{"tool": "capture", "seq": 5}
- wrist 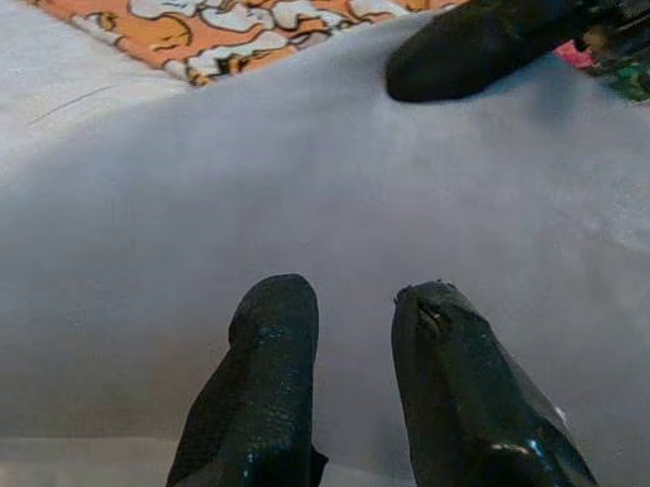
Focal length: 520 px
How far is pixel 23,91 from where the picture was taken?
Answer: I'd estimate 61.5cm.
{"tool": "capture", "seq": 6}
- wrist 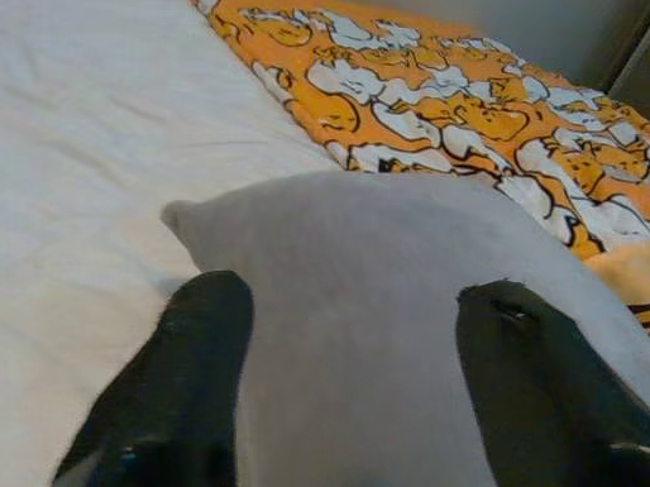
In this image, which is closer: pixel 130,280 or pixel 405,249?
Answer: Going with pixel 405,249.
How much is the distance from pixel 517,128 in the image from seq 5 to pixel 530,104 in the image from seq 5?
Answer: Around 1.1cm.
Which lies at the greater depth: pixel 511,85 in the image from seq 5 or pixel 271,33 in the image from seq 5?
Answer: I think pixel 271,33 in the image from seq 5.
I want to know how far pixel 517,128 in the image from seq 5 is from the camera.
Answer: I'd estimate 19.6cm.
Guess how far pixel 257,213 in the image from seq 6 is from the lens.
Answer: Pixel 257,213 in the image from seq 6 sits about 31.9cm away.
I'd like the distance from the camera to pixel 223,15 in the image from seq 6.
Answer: I'd say 89.5cm.
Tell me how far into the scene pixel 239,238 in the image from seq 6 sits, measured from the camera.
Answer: Its depth is about 31.3cm.
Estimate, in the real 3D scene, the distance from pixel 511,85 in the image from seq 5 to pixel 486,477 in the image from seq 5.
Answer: roughly 17.4cm
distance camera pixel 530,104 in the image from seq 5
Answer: Maybe 19.7cm.
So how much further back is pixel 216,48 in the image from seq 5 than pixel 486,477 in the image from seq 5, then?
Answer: Looks like 61.3cm.
